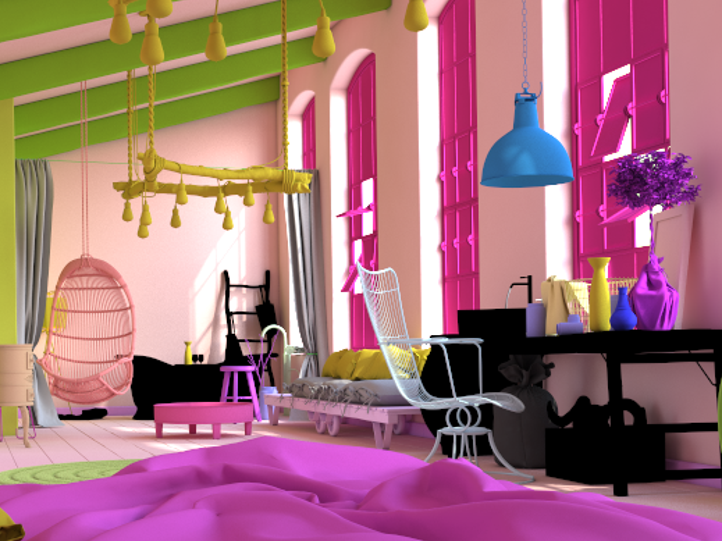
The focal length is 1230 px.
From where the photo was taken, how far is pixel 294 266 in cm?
1342

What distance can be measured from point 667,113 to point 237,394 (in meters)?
6.44

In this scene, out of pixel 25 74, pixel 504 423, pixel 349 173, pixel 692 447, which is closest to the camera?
pixel 692 447

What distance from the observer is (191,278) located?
14913 millimetres

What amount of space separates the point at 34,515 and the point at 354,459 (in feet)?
3.54

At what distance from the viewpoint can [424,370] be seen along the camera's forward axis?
8664 mm

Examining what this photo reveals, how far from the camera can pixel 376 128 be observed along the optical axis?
12.5m

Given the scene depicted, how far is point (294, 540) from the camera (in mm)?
2148

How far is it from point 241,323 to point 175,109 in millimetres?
2706

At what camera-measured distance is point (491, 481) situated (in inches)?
97.2

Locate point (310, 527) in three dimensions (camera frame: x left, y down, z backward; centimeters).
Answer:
(9, 49, -234)

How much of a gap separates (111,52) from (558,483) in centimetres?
581

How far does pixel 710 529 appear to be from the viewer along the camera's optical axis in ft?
7.61

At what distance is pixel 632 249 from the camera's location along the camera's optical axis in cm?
782

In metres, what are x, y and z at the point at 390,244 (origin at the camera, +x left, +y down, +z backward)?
(-0.26, -0.24, -11.38)

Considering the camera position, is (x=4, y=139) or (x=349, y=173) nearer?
(x=4, y=139)

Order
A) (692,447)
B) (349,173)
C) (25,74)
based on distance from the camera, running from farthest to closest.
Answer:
(349,173), (25,74), (692,447)

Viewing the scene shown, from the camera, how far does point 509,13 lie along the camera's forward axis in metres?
9.03

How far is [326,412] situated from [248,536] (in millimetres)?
8198

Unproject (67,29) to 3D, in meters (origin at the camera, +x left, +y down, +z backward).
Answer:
(2.34, -1.93, -9.81)

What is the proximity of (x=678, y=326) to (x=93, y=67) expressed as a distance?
585cm

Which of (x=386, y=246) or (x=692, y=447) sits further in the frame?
(x=386, y=246)

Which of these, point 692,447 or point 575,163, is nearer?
point 692,447
